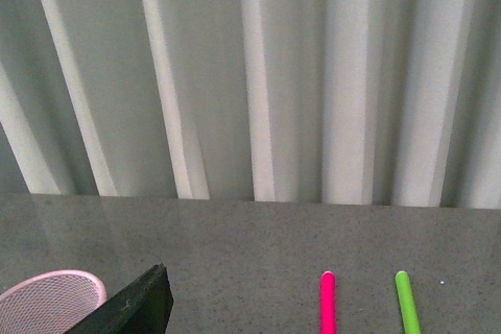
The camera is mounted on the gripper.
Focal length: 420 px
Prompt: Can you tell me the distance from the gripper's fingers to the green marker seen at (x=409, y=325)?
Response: approx. 0.359 metres

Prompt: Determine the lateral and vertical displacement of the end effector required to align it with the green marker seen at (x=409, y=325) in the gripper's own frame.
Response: 0.103 metres right, 0.265 metres down

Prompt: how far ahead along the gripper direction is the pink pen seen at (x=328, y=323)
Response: approx. 0.222 metres

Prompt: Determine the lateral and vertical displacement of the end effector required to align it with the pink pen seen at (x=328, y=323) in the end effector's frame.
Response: 0.020 metres right, 0.266 metres down

